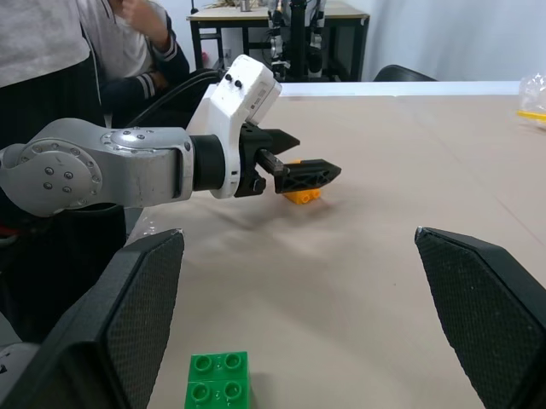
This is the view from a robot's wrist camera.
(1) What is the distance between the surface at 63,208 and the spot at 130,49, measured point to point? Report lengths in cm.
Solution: 89.8 cm
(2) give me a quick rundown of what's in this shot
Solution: A wrist-camera view over a tan tabletop, with black gripper fingers at the edges, a green studded block at the bottom, another robot arm with its black gripper at an orange block, and people partly visible at the upper left.
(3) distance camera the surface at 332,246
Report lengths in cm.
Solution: 29.9 cm
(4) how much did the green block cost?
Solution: Can't tell the green block's price from a photo.
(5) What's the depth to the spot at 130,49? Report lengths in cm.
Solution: 97.0 cm
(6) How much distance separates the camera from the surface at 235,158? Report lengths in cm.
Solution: 26.9 cm
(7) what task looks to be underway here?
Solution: Looks like a robot arm is picking up or placing a toy block on the table.
